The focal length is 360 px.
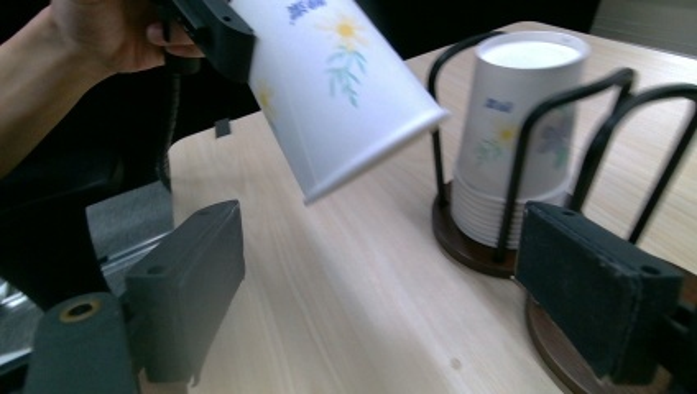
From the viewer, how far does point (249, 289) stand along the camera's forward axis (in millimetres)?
268

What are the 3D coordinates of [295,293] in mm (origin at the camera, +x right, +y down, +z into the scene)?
(-38, 70, 259)

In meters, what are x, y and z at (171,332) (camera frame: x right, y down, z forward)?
(-0.030, 0.023, 0.061)

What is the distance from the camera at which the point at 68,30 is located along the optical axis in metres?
0.216

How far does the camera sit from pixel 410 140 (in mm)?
124

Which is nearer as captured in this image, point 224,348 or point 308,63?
point 308,63

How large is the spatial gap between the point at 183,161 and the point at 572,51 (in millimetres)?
402

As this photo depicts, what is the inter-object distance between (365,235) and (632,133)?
268 mm

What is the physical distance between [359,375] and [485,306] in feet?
0.296

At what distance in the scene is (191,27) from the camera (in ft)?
0.456

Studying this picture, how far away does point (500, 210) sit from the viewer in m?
0.221

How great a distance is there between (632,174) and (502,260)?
15.5 centimetres

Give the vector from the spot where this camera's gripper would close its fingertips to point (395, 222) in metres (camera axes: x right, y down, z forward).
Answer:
(0.030, 0.015, 0.183)

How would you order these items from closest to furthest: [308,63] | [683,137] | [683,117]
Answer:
[308,63], [683,137], [683,117]

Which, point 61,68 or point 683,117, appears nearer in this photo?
point 61,68

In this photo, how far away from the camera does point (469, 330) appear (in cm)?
21.7

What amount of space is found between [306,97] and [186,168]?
0.337 meters

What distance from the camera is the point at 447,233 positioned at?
0.262 metres

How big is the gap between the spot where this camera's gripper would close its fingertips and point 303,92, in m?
0.053

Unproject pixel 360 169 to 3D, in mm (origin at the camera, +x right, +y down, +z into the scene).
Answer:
(4, -9, 123)

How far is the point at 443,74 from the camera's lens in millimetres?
494

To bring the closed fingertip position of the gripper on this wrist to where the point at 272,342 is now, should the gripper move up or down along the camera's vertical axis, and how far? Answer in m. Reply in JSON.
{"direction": "down", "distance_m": 0.089}

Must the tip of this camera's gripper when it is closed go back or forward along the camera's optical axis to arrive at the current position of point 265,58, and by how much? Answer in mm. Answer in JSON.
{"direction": "forward", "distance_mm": 22}

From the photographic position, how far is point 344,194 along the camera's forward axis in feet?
1.089

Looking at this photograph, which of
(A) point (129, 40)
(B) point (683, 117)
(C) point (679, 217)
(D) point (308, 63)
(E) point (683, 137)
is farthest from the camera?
(B) point (683, 117)

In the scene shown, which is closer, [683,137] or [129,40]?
[683,137]

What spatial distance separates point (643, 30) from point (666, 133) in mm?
1099
